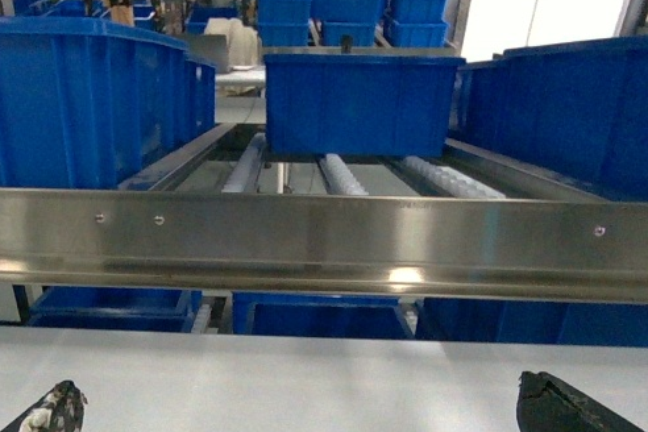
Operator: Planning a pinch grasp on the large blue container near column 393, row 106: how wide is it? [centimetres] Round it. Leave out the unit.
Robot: 16
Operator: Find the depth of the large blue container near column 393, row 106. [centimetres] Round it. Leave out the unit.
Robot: 92
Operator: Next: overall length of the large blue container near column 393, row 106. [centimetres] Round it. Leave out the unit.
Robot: 32
